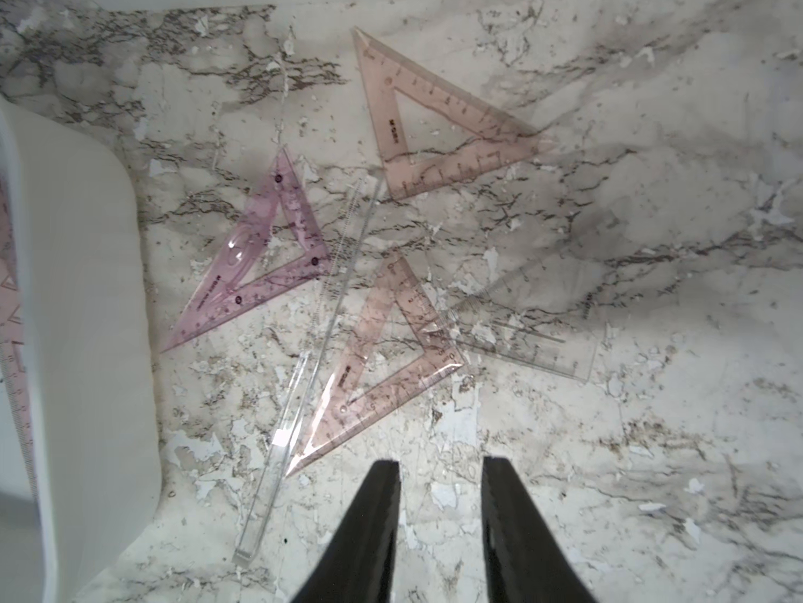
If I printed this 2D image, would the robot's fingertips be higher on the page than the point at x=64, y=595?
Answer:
yes
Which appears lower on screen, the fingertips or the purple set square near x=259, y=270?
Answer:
the fingertips
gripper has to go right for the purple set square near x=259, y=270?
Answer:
no
